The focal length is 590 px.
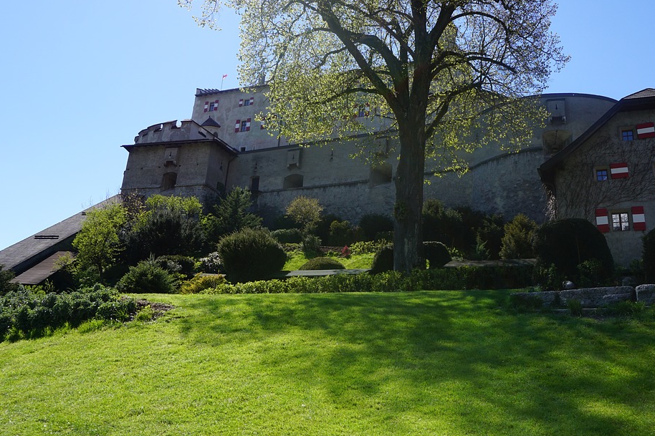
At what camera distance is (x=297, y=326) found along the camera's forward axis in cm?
1042

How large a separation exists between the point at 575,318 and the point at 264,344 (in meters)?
4.91

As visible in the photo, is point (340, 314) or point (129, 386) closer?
point (129, 386)

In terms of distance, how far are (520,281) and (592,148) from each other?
31.1 ft

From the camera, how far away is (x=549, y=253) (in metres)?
15.5

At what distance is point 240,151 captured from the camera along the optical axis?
5047 centimetres

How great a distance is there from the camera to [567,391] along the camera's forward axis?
6.44 meters

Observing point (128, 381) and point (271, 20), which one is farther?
point (271, 20)

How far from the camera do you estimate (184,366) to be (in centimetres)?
844

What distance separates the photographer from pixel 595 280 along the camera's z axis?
14584 mm

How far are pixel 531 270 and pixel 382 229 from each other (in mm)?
19992

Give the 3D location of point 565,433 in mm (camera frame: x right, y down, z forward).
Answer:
(2212, 1998, 5481)

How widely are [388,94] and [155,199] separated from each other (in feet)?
84.6

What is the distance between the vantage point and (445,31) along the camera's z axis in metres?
21.6

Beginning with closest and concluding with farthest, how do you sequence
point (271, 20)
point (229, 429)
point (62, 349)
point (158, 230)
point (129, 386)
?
point (229, 429)
point (129, 386)
point (62, 349)
point (271, 20)
point (158, 230)

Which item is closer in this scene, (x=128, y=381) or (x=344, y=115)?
(x=128, y=381)

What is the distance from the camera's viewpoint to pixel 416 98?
18.4 m

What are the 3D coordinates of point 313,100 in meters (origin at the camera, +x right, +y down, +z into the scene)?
(-0.48, -4.07, 20.27)

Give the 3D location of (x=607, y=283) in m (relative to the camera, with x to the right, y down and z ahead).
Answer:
(7.03, 1.66, 14.56)

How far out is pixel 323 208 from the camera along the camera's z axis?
42.4 m

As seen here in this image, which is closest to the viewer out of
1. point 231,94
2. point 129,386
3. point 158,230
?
point 129,386

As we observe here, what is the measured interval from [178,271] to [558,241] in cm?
1499

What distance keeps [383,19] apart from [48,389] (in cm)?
1480
